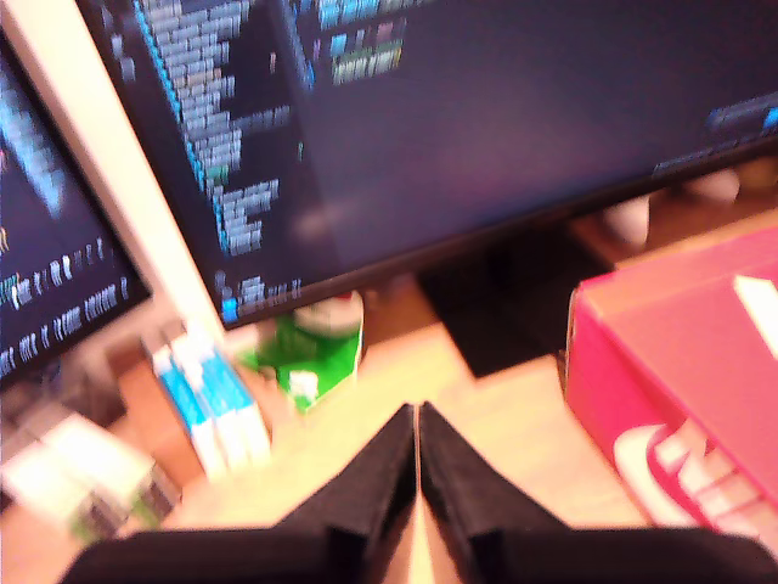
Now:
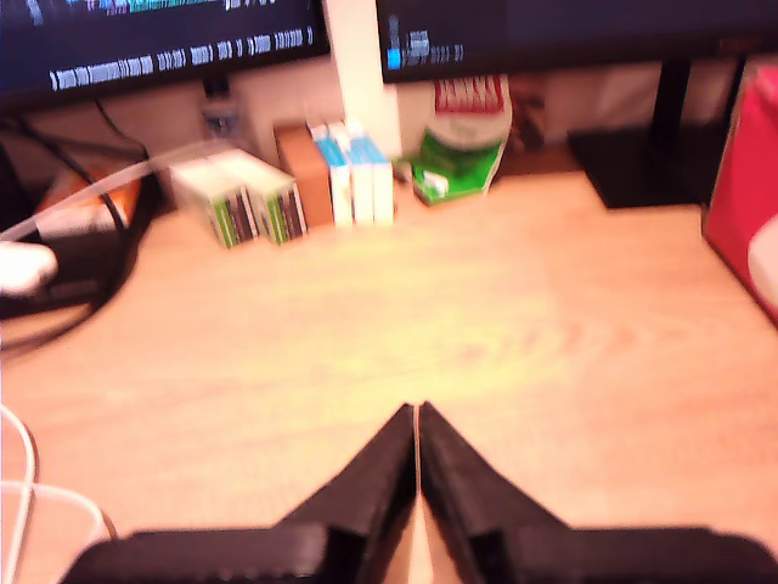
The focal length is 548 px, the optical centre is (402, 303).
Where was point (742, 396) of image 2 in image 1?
out of view
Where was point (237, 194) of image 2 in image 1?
[91, 504]
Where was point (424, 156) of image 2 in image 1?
[282, 340]
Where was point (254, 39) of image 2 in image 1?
[62, 318]
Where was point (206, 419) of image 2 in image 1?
out of view
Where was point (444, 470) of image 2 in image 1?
on the gripper
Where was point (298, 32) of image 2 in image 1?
[111, 289]
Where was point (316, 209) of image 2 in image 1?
[184, 469]
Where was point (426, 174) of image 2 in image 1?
[292, 376]
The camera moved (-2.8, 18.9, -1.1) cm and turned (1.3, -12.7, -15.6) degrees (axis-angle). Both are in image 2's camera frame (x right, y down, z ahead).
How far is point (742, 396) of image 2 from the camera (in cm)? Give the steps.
Match in image 1: out of view, so can't triangulate
Estimated depth ≈ 29.0 cm
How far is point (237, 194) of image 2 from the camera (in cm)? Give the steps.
Match in image 1: (91, 504)
Lens distortion: small
Without the rotation = (91, 504) rotated by (-1.3, 12.7, 15.6) degrees = (195, 430)
Shift in y = 430 - 194 = 236 px
Pixels from centre = 430 - 303 = 127 px
Depth = (focal length · move down - pixels from centre · move ahead) / shift = (548 · 18.9 - 127 · (-1.1)) / 236 = (10357.2 - (-139.7)) / 236 = 10496.9 / 236 = 44.5 cm
